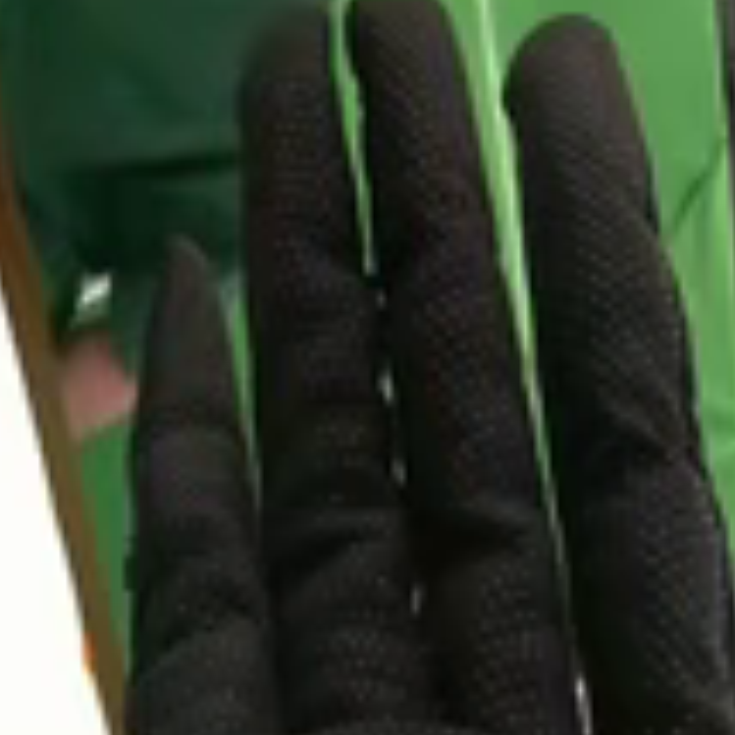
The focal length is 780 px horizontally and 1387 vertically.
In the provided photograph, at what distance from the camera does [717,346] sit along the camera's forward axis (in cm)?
139.1

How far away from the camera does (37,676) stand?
0.394 m

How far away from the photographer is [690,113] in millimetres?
1322

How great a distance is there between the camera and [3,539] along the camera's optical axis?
383 millimetres

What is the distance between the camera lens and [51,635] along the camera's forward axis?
417mm

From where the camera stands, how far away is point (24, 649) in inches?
15.15

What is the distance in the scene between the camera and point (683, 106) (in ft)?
4.326

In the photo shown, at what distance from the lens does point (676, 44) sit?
51.23 inches

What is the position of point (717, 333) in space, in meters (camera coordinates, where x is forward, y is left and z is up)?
(1.387, -0.650, 0.036)

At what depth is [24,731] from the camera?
1.209 feet
